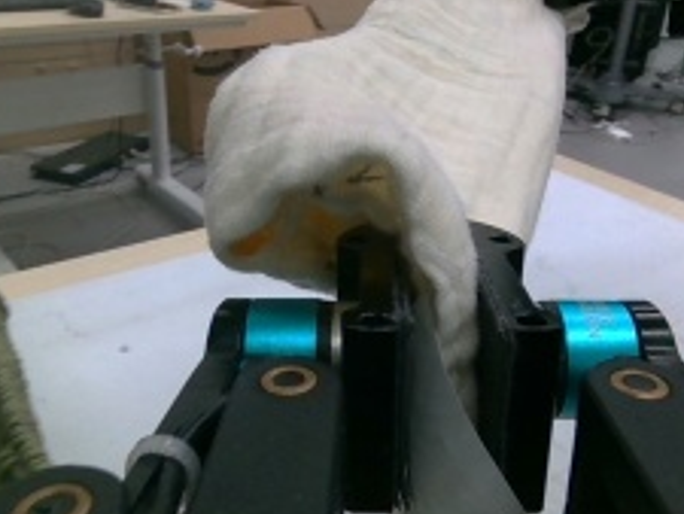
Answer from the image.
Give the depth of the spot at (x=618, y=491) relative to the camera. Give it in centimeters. roughly 6.6 centimeters
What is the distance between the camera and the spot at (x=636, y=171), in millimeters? roughly 2672 millimeters
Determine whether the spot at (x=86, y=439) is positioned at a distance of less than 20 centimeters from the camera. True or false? false
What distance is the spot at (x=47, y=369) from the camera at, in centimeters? roughly 39.2 centimeters
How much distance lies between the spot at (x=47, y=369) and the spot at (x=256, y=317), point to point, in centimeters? roughly 35.0 centimeters
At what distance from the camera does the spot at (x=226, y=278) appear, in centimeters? roughly 49.4 centimeters
